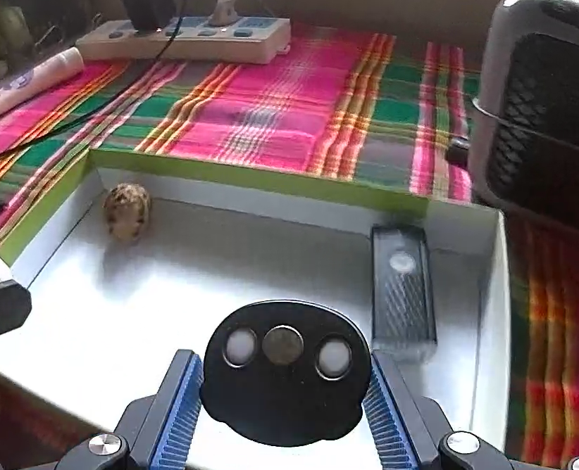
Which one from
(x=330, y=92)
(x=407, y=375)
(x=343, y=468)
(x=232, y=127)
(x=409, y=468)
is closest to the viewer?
(x=409, y=468)

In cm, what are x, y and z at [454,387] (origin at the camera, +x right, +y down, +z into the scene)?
(7.1, 6.4, 16.8)

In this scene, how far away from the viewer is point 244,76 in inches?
14.90

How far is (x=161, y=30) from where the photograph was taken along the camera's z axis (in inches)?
16.86

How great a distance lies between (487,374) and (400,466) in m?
0.10

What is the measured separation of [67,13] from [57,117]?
11.36 inches

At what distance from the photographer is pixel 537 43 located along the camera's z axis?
16.8 cm

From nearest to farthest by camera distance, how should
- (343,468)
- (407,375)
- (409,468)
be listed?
(409,468) < (343,468) < (407,375)

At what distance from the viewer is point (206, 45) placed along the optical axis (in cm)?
40.1

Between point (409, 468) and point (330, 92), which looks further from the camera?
point (330, 92)

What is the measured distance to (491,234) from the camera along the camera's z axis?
199mm

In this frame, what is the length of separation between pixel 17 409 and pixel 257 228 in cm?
15.8

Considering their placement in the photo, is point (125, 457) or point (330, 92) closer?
point (125, 457)

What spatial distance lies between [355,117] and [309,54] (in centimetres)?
13.3

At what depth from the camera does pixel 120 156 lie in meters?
0.24

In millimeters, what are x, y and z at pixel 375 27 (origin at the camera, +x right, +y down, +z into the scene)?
(107, -258, 488)

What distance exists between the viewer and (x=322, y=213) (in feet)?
0.75

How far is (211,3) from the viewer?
1.732ft

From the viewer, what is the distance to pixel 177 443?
88mm

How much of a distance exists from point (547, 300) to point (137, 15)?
1.526 ft

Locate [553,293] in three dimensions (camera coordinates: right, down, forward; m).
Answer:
(0.141, 0.029, 0.199)

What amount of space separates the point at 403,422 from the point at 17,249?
0.21 metres
